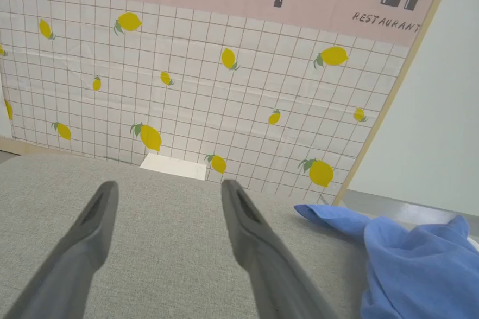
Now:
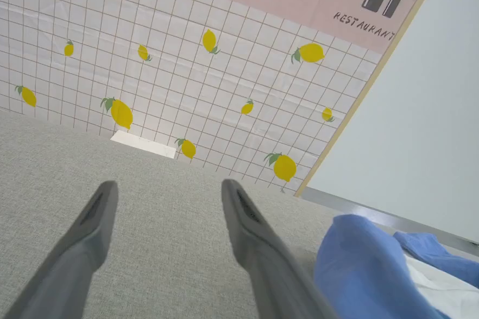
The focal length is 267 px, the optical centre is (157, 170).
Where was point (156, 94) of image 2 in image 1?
[181, 115]
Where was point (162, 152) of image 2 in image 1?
[192, 170]
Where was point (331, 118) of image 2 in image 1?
[363, 118]
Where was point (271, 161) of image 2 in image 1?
[305, 168]
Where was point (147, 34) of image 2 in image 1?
[168, 60]
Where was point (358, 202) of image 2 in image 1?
[405, 200]
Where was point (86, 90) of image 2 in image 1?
[116, 119]
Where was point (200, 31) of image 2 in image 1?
[218, 50]
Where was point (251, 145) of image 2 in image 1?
[283, 153]
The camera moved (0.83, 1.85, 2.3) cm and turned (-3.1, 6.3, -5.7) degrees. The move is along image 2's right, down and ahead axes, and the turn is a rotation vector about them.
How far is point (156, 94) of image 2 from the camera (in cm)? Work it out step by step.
Match in image 1: (181, 115)
Lens distortion: small
With the camera's turn undone = (181, 115) rotated by (3.1, -6.3, 5.7) degrees = (158, 101)
Shift in y = 101 - 94 = 7 px, too small to triangulate
Estimated depth ~ 87.1 cm
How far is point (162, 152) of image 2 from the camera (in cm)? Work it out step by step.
Match in image 1: (192, 170)
Lens distortion: small
With the camera's turn undone = (192, 170) rotated by (3.1, -6.3, 5.7) degrees = (163, 158)
Shift in y = 158 - 152 = 6 px, too small to triangulate
Estimated depth ~ 90.4 cm
